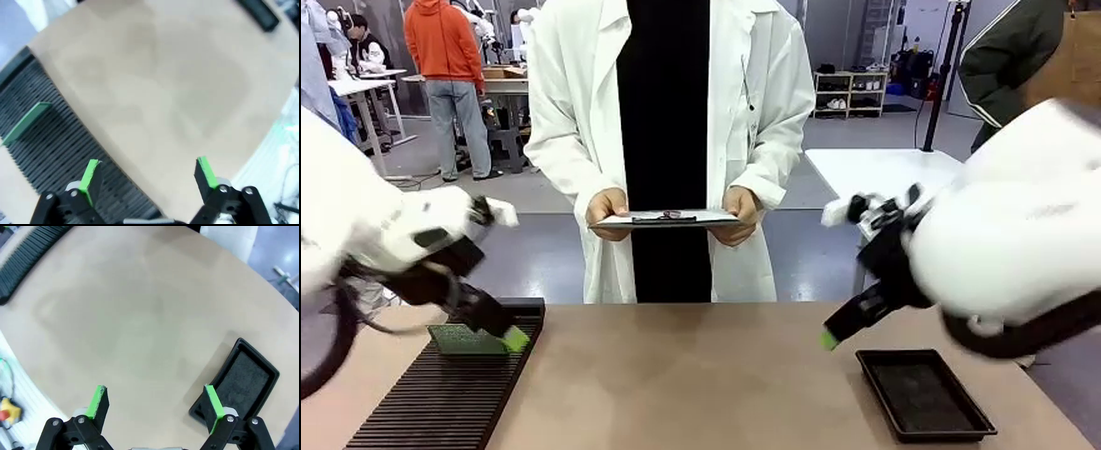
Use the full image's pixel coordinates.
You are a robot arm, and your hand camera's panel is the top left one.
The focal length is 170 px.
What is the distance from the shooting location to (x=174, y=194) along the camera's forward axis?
33.4cm

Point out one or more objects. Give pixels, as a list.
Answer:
- PCB (25, 122)

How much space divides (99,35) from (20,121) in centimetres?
25.3

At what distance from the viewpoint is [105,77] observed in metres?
0.342

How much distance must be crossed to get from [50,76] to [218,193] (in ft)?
1.229

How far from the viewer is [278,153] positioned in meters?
0.546

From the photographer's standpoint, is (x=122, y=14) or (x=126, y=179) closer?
(x=126, y=179)

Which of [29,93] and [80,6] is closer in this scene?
[29,93]

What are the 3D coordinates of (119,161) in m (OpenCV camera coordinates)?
(-0.059, 0.094, 0.326)

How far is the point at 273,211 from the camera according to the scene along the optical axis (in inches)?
19.98

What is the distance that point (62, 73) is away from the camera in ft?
1.079

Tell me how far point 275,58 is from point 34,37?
2.347 ft

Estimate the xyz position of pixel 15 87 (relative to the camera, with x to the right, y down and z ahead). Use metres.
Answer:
(-0.296, -0.059, 0.287)

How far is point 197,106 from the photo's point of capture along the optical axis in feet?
1.193

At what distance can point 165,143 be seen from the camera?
344 millimetres

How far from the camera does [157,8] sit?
381mm

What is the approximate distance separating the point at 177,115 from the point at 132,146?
113 mm

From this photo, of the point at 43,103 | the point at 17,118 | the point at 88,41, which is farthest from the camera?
the point at 88,41
